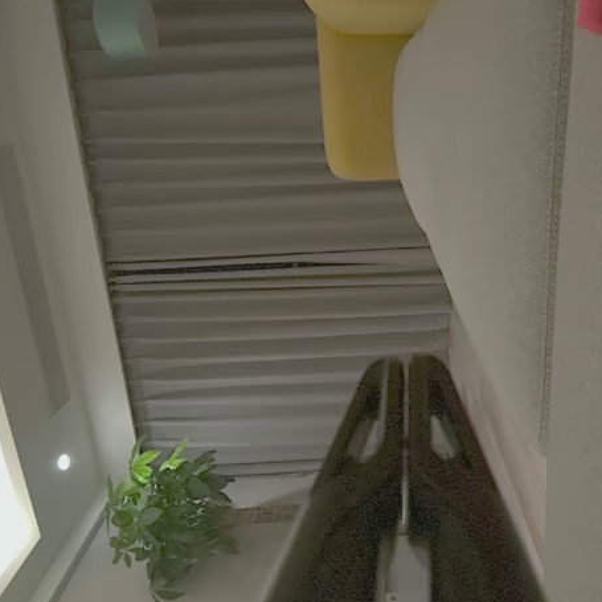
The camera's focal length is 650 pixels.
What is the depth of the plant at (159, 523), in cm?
339.1
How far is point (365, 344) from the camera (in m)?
4.076
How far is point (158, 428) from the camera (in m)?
4.267
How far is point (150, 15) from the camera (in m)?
3.001
